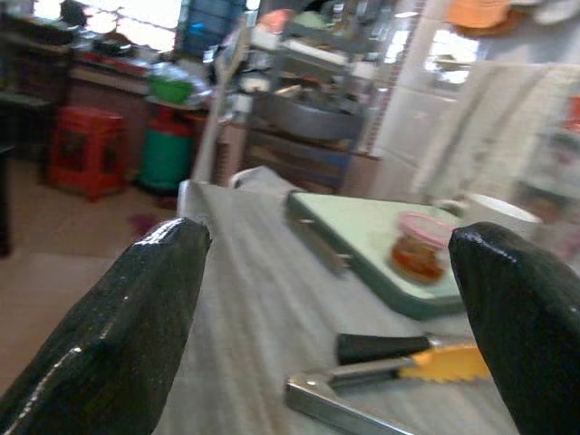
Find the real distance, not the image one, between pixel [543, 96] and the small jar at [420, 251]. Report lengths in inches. 22.4 inches
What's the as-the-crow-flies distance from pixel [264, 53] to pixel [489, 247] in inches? 49.3 inches
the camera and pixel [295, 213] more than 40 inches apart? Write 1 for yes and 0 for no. 0
